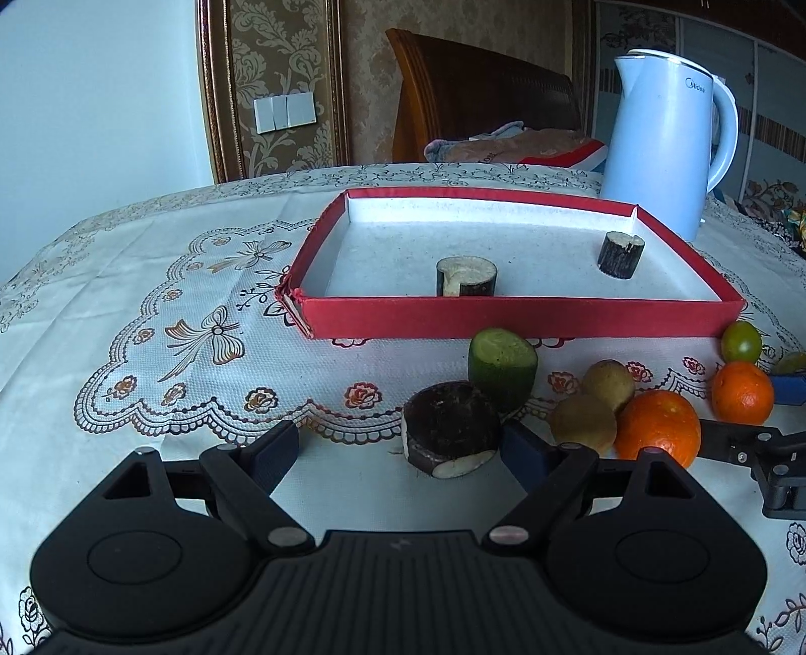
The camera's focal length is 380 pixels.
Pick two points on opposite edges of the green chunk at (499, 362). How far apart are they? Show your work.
Physical span ~ 3.8 cm
Endpoints: (475, 336), (530, 394)
Span in pixels = sqrt((530 - 475)**2 + (394 - 336)**2) = 80 px
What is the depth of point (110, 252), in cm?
35.8
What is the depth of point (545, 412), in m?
0.17
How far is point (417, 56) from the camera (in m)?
0.96
